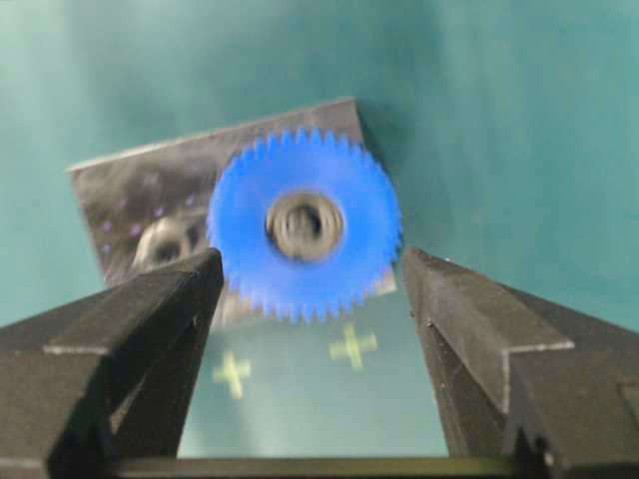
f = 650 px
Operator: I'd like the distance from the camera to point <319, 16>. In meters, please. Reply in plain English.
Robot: 0.334 m or so.
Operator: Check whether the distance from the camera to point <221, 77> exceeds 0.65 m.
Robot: No
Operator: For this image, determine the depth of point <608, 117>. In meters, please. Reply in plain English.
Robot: 0.339 m from the camera.
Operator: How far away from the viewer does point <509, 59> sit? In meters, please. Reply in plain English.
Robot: Somewhere near 0.335 m.
